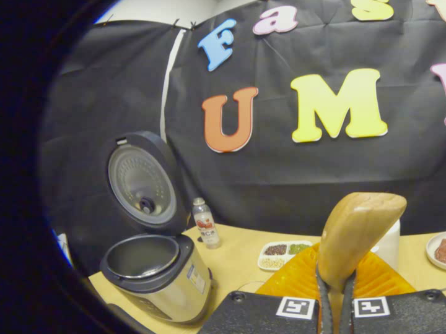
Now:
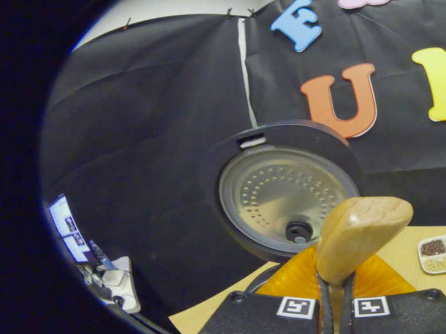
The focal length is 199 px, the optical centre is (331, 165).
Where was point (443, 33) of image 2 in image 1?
[326, 60]
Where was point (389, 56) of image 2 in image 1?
[273, 81]
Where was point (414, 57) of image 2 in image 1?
[292, 83]
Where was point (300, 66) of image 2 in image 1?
[207, 84]
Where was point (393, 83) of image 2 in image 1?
[270, 106]
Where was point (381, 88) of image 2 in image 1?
[259, 110]
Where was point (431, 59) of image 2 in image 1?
[305, 86]
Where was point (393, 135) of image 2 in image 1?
[260, 150]
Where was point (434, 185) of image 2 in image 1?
[292, 198]
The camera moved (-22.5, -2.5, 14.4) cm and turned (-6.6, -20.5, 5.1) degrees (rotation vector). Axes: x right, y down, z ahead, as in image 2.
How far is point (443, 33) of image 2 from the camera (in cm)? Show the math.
Same point in image 1: (326, 60)
Lens distortion: too large to triangulate
Estimated depth ≈ 48.3 cm
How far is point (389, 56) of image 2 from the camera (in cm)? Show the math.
Same point in image 1: (273, 81)
Lens distortion: too large to triangulate
Estimated depth ≈ 60.0 cm
